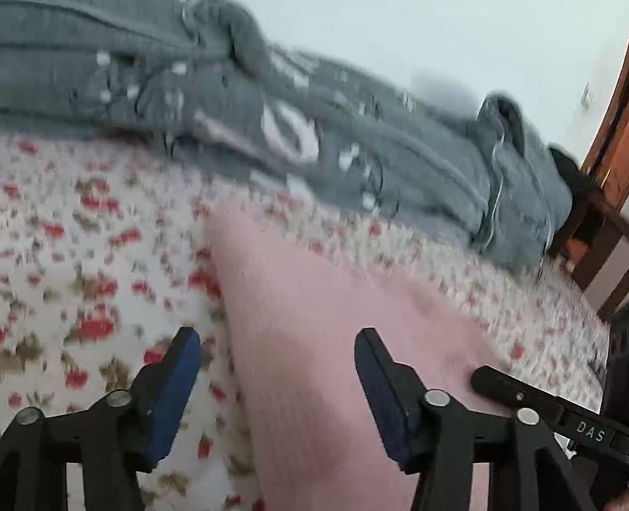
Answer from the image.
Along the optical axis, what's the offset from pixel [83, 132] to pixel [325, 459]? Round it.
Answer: -21 centimeters.
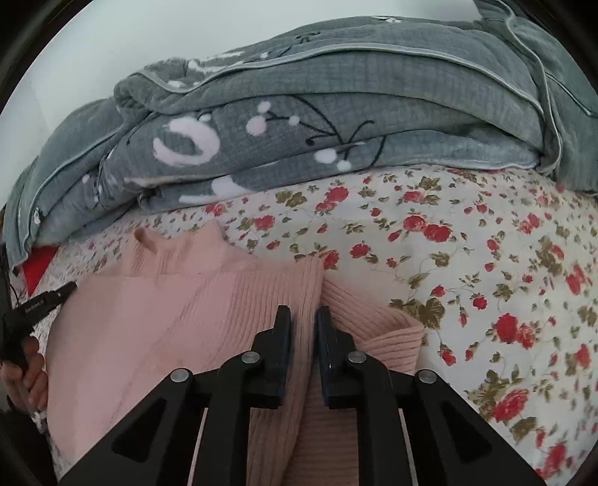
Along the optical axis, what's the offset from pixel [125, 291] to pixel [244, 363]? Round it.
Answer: -11 centimeters.
